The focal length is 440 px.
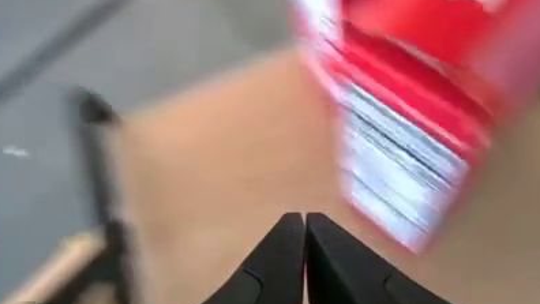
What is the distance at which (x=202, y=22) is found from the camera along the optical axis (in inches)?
64.42

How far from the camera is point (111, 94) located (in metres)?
1.57

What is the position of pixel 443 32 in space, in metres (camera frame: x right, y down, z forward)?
(0.041, -0.028, 0.104)

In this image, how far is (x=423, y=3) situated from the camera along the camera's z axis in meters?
0.11

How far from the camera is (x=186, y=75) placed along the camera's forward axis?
1549mm

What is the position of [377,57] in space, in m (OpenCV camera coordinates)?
(0.027, -0.024, 0.113)

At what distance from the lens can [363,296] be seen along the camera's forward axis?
66 mm

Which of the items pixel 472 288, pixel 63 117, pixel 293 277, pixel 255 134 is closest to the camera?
pixel 293 277

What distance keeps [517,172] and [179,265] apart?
163 millimetres

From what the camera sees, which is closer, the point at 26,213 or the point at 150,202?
the point at 150,202

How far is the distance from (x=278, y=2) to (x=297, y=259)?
164.1 cm

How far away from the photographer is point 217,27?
63.58 inches

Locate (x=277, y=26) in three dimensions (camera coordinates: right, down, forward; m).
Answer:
(0.026, -0.444, 1.572)

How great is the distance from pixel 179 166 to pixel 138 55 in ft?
4.92

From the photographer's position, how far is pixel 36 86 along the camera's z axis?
5.373 ft

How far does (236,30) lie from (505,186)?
1484 mm

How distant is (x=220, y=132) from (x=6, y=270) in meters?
1.40

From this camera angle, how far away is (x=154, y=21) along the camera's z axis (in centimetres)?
167.7

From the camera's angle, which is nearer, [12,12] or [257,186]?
[257,186]

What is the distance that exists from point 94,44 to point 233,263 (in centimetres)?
167.8

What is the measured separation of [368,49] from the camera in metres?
0.11

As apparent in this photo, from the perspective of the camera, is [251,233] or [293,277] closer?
[293,277]

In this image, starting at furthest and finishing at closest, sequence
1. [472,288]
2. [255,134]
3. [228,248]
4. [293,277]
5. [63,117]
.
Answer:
[63,117] → [255,134] → [228,248] → [472,288] → [293,277]
